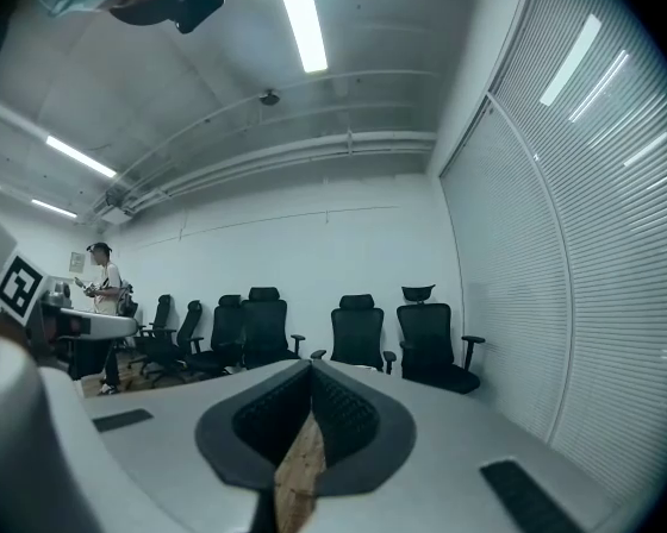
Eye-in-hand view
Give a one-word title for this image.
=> Office
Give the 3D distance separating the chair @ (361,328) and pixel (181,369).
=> 2.49 meters
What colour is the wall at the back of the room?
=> The back wall is white.
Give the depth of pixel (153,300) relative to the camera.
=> 2.19 meters
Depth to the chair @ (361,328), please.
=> 1.64 meters
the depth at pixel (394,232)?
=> 2.02 meters
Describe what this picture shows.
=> A wide-angle view of an office-like room with a row of chairs along a wall, a person standing on the left, and part of a gripper in the foreground.
